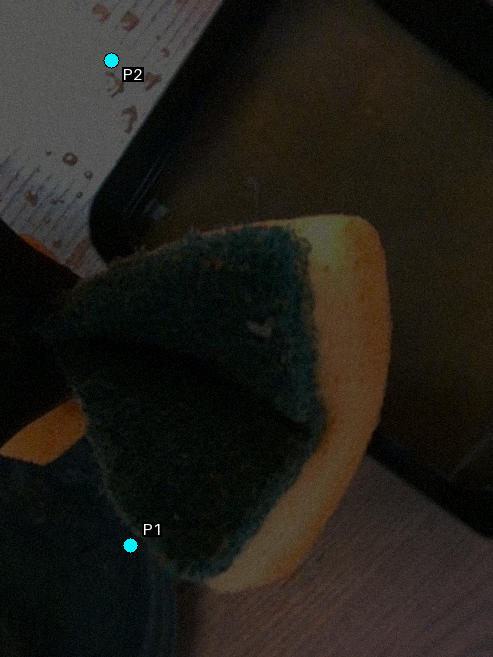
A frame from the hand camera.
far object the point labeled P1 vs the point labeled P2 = The point labeled P1.
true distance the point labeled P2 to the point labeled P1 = 27.2 cm.
